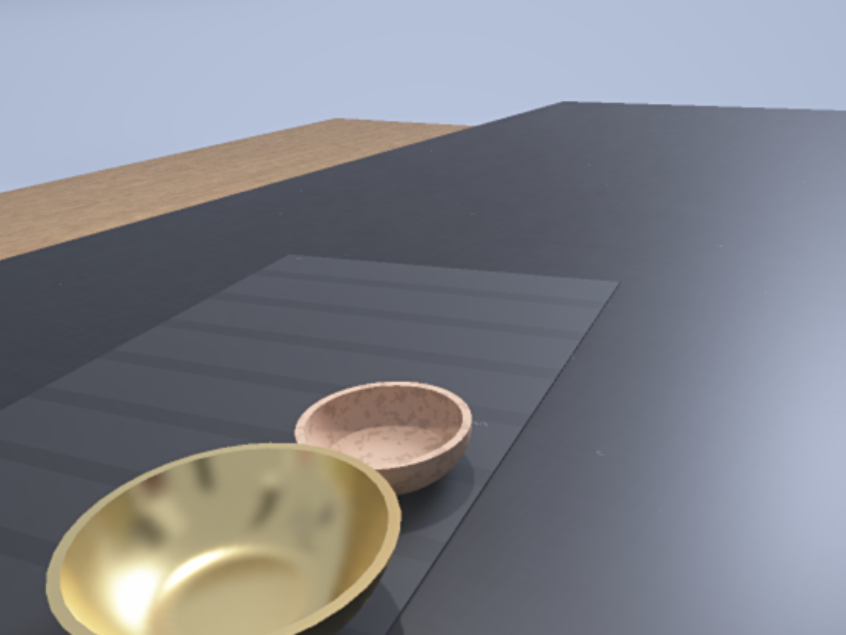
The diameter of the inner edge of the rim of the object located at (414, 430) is 0.05 m.
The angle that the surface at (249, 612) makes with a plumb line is 90 deg.
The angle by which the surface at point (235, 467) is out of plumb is 22 deg.
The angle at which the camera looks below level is 22 deg.
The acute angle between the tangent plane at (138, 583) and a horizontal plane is 43 deg.
